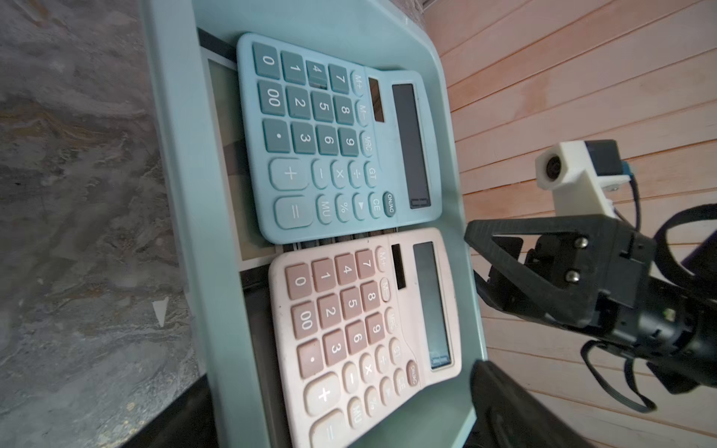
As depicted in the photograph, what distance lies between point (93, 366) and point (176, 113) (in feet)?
0.58

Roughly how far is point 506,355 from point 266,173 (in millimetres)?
653

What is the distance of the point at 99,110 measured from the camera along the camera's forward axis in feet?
0.55

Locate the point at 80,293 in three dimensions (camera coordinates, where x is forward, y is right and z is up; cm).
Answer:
(15.3, -16.6, -3.7)

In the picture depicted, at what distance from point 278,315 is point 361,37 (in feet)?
0.53

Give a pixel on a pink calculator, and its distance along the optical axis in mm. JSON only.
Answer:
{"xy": [360, 330], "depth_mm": 146}

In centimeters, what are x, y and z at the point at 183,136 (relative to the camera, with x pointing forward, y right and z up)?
(7.0, -4.7, 2.4)

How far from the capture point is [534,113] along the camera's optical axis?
487mm

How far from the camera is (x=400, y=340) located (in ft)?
0.53

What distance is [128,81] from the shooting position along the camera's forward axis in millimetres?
179

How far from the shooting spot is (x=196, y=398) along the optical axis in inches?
3.02

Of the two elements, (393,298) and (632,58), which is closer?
(393,298)

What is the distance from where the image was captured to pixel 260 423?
0.08m

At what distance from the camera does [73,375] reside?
0.483ft

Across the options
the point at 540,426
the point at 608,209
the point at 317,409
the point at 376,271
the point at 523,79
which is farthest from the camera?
the point at 523,79

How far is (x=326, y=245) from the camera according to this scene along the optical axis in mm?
141

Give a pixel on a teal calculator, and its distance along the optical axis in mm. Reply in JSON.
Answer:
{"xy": [330, 136], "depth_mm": 150}

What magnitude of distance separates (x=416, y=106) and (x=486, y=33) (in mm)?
489

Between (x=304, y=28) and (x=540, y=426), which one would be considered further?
(x=304, y=28)
